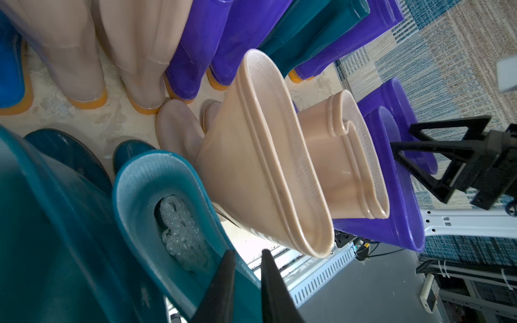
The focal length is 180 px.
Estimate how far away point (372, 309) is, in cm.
50.7
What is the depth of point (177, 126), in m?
0.343
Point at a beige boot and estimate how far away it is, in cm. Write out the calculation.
Position in the image: (336, 135)
Edges: (325, 100), (363, 217)
Size in the image = sqrt((363 - 325)^2 + (217 - 100)^2) = 123 px
Physical size ≈ 13.4 cm
Distance from the camera = focal length * physical size / size in the image = 180 * 13.4 / 123 = 19.6 cm
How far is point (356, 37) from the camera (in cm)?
45.2
